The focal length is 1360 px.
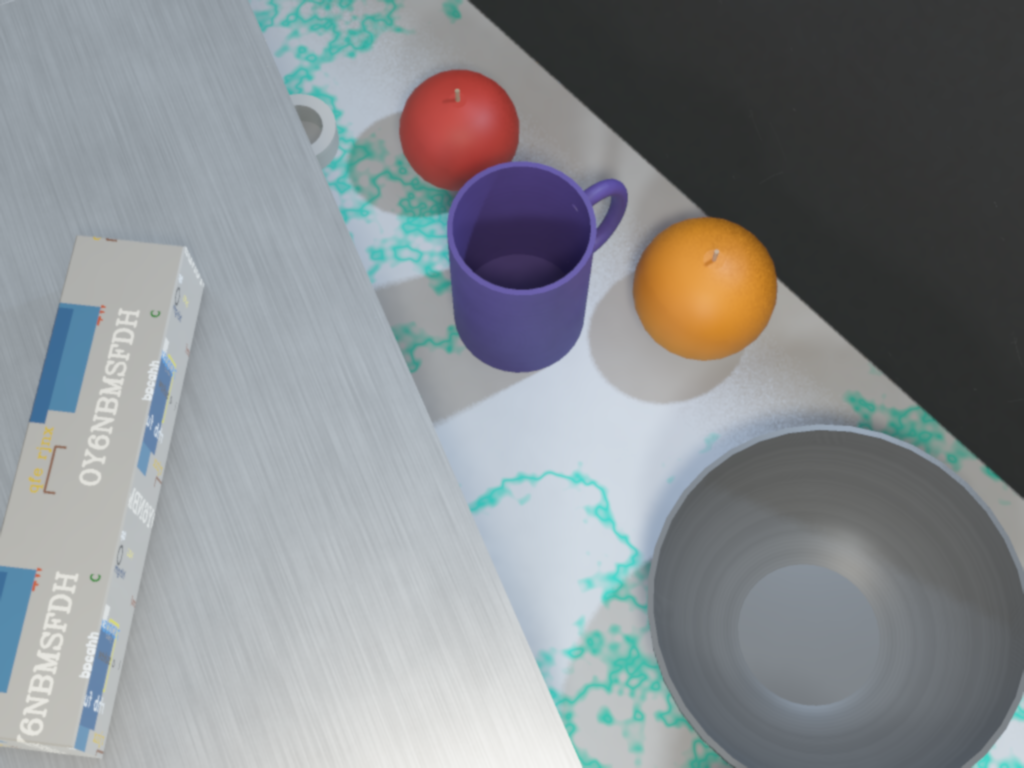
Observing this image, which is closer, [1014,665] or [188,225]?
[188,225]

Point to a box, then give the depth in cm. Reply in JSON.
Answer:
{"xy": [90, 489], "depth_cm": 50.4}

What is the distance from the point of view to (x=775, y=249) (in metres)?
1.085

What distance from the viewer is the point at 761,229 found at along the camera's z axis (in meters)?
1.081

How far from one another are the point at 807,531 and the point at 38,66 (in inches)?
18.57

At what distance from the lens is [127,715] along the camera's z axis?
0.512m

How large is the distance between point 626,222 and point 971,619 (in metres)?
0.313

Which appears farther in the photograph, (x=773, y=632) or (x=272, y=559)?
(x=773, y=632)

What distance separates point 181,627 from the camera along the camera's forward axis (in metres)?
0.524

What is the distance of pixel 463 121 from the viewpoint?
2.624 ft

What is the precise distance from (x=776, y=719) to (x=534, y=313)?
0.841 ft

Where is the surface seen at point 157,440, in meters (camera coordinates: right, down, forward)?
(-0.139, 0.022, 0.532)

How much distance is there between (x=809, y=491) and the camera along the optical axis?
76.0 cm

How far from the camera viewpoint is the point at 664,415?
806mm

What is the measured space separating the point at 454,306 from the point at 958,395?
0.437 meters

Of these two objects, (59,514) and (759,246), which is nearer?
(59,514)

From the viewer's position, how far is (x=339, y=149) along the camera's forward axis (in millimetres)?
869

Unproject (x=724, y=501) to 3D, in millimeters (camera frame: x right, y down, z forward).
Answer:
(117, 65, 747)
